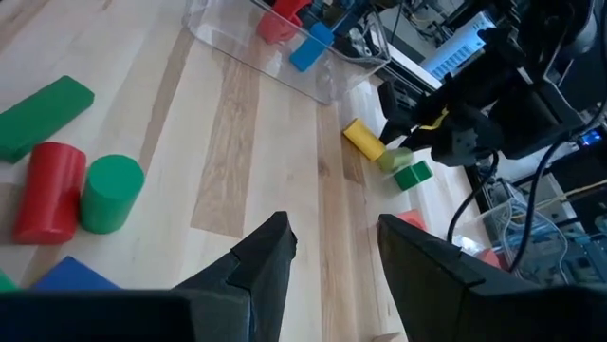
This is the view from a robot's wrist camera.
Prompt: To crop the yellow cylinder at (357, 132) out of this picture while leaving the green cylinder at (115, 176) in, which edge, right or left, should the crop come from?
Response: Right

Prompt: Comparing closeness to the camera, which of these claims is accurate: the yellow cylinder at (357, 132) is nearer or the red cylinder at (47, 217) is nearer?
Response: The red cylinder is nearer

Prompt: Seen by the camera, which item is not farther left, the yellow cylinder at (357, 132) or the red cylinder at (47, 217)?
Response: The yellow cylinder

Prompt: Consider two claims. First: the yellow cylinder at (357, 132) is farther from the lens than the green cylinder at (115, 176). Second: the green cylinder at (115, 176) is farther from the lens than the yellow cylinder at (357, 132). Which one is correct, the second claim or the first claim?
Response: The first claim

Prompt: Which vertical edge of the frame is not the closest one to the red cylinder at (47, 217), right or left?
Response: Right

